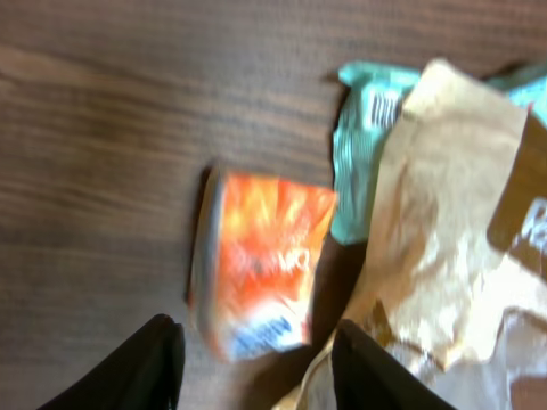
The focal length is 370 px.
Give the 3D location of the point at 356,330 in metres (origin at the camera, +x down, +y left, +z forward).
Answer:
(0.029, -0.019, 0.085)

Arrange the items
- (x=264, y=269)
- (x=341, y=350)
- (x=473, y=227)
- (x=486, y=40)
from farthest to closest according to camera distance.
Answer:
(x=486, y=40), (x=264, y=269), (x=473, y=227), (x=341, y=350)

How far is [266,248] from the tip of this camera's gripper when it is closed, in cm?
5.7

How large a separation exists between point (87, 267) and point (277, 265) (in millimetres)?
83

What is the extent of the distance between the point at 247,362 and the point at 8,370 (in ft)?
0.357

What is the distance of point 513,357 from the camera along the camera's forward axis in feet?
0.455

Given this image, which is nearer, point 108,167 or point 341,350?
point 341,350

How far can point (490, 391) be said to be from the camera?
14.2 centimetres

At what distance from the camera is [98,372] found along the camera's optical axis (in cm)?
6.3

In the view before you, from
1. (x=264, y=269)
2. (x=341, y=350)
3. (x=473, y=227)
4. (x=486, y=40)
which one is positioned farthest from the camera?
(x=486, y=40)

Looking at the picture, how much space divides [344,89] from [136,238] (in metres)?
0.116

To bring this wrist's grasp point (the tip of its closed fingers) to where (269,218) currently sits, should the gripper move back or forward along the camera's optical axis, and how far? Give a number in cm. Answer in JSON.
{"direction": "forward", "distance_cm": 5.3}

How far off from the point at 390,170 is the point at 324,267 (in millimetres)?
62

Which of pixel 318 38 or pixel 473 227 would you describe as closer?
pixel 473 227

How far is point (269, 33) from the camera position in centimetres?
15.9

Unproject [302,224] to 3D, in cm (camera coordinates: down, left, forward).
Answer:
(0.8, -1.2, 15.3)

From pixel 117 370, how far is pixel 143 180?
4.15 inches

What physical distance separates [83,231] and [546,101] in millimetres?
202

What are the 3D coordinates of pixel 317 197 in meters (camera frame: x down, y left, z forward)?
(-0.003, -0.018, 0.155)

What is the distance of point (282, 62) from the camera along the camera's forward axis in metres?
0.163

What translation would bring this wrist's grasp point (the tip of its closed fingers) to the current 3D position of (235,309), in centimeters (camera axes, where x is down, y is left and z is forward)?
(0.8, 1.0, 5.5)

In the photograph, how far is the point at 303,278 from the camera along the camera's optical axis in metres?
0.157

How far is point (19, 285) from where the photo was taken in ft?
0.499

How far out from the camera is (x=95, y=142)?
14.9 cm

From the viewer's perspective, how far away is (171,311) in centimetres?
17.1

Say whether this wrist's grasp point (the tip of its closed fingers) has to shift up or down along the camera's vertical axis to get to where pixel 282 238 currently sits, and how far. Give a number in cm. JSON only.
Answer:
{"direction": "up", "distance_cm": 2.0}

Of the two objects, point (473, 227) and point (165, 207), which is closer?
point (473, 227)
